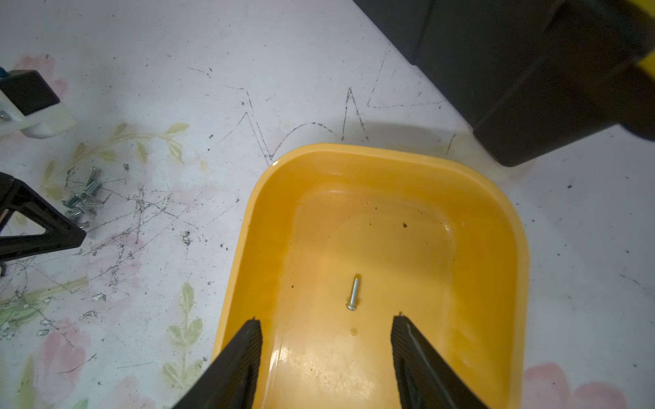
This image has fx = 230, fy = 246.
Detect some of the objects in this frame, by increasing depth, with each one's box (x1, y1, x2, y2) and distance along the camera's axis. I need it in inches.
yellow plastic bin: [213, 144, 529, 409]; 7.9 in
silver screw: [83, 181, 101, 197]; 10.1 in

